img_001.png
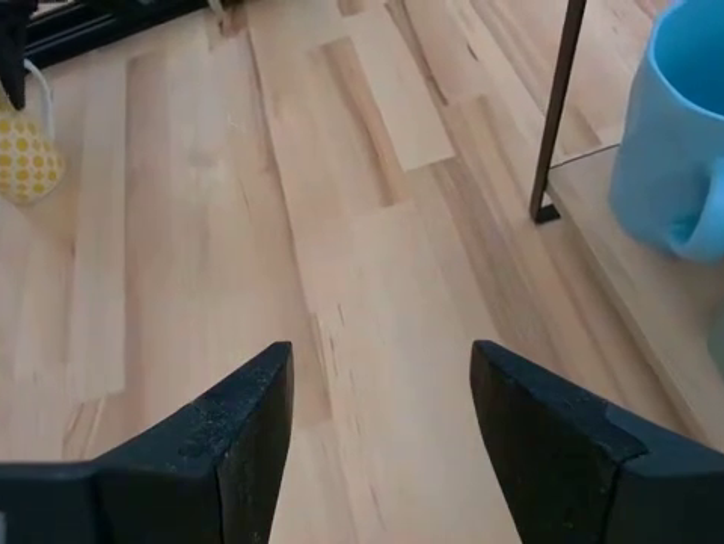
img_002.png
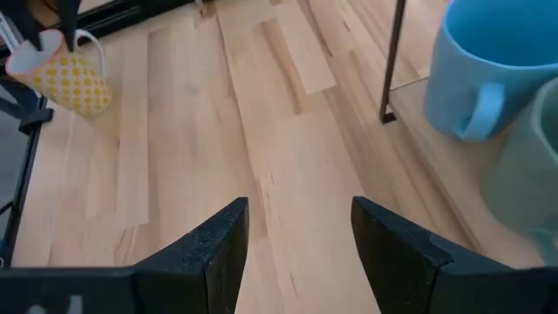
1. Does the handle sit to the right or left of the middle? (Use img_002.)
right
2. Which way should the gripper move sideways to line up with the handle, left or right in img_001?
right
